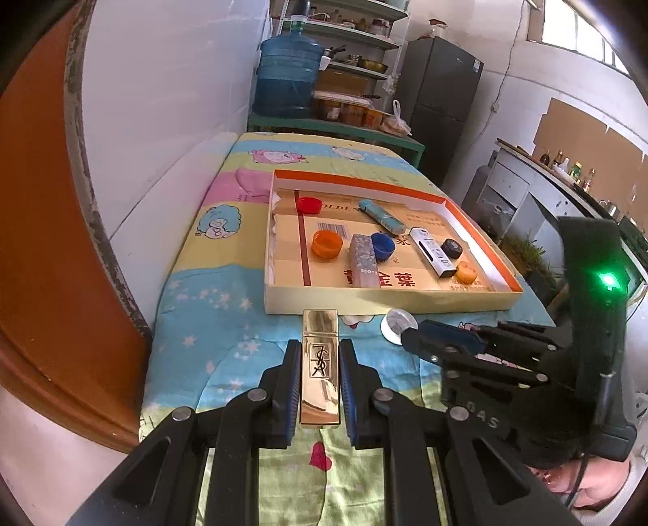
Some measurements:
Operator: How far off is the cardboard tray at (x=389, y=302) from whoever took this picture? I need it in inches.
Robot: approx. 7.7 inches
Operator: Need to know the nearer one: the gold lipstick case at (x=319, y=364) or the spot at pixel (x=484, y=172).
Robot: the gold lipstick case at (x=319, y=364)
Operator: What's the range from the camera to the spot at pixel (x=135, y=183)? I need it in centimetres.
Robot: approx. 13.0 centimetres
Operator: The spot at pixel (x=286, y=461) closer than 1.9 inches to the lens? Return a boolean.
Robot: false
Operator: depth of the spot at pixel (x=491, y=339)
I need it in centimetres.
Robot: approx. 14.3 centimetres
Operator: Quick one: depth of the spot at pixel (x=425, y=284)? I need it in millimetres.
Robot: approx. 251 millimetres
